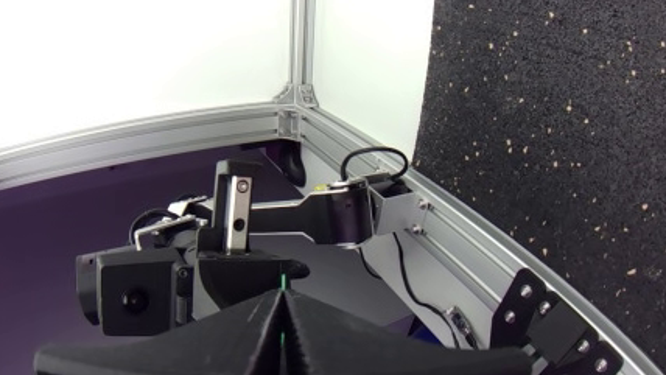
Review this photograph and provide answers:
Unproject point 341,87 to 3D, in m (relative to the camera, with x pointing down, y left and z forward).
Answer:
(-0.186, -0.019, 0.645)

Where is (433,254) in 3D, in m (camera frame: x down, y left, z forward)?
(0.088, -0.136, 0.456)

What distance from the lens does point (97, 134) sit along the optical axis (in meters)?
0.554

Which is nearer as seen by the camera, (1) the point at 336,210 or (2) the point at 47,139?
(1) the point at 336,210

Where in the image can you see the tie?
(282, 277)

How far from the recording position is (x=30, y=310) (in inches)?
50.46

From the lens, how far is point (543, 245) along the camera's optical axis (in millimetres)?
325

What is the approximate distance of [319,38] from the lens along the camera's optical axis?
67.3 cm

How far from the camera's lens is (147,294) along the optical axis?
17.0cm

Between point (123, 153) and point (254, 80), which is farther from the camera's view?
point (254, 80)

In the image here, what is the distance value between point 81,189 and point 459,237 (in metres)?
2.897

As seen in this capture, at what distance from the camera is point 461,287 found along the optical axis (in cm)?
45.5

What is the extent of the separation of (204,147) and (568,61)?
0.640m

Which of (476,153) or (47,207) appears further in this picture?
(47,207)

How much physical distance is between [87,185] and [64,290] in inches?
46.60

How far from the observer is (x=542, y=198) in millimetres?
322

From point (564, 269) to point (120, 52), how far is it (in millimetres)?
767

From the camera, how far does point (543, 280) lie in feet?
0.994
